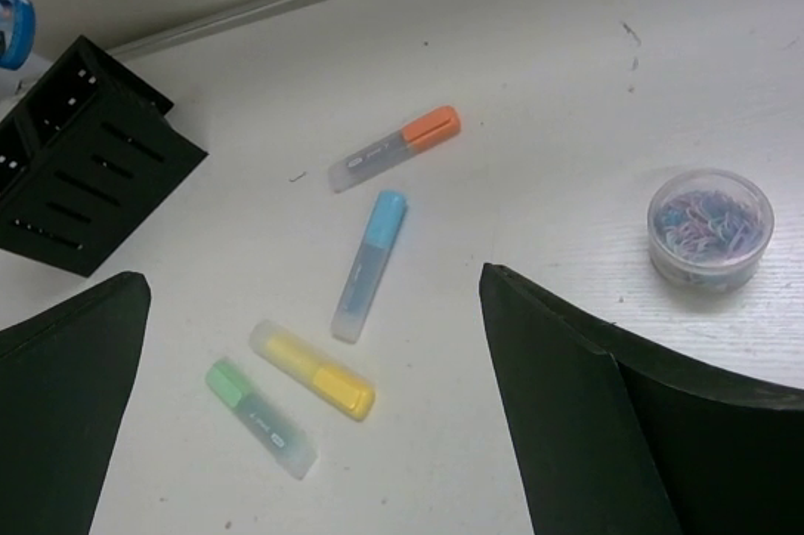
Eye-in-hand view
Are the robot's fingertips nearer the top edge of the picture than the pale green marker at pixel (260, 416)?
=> yes
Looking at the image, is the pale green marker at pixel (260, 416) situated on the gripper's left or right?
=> left
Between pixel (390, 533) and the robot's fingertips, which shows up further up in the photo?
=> the robot's fingertips
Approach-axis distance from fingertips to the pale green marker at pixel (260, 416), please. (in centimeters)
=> 8.6 cm
